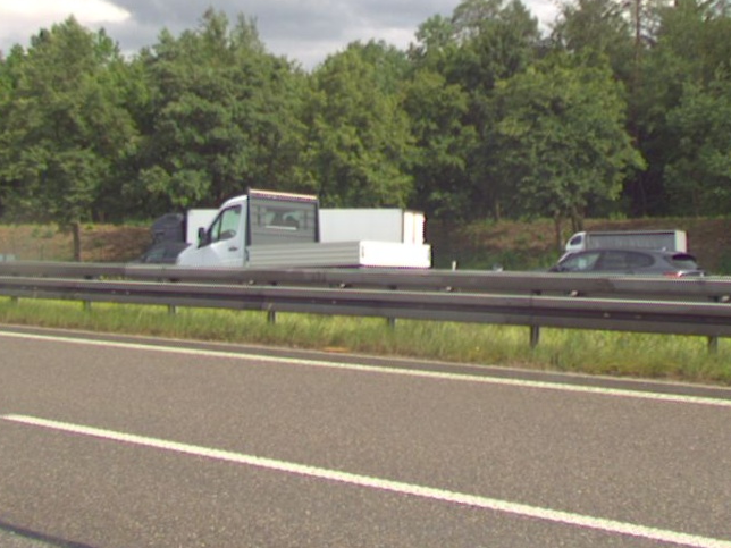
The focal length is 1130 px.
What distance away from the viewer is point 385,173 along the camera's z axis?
66.4 m

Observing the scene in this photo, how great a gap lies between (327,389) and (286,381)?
735 millimetres

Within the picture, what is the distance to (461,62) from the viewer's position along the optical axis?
76168 mm

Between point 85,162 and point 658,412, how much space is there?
66.3m

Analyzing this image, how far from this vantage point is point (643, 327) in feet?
36.3

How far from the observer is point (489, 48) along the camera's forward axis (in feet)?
244

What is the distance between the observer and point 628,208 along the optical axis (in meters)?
77.8

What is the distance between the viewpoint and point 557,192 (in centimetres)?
6023

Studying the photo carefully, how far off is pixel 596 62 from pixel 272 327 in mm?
57103

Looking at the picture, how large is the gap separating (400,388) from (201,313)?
657 centimetres

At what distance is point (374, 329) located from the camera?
13.2 meters

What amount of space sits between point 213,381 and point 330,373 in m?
1.22

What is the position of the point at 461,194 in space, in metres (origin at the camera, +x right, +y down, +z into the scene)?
(6.01, -4.89, 70.92)

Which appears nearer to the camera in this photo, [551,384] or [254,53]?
[551,384]

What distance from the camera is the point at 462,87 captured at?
73.8 metres

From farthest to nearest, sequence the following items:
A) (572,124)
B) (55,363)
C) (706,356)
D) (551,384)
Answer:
(572,124)
(55,363)
(551,384)
(706,356)

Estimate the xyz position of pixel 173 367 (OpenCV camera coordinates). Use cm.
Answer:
(-207, 96, 1216)

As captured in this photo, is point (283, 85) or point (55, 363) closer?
point (55, 363)

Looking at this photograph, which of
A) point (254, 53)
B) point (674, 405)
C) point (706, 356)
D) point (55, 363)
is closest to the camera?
point (674, 405)

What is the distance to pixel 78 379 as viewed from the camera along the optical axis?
11.3 m

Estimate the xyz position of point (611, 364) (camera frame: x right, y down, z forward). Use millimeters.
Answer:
(2347, 835, 10953)

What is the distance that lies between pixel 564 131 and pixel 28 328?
1894 inches

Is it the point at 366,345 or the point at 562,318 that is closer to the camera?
the point at 562,318
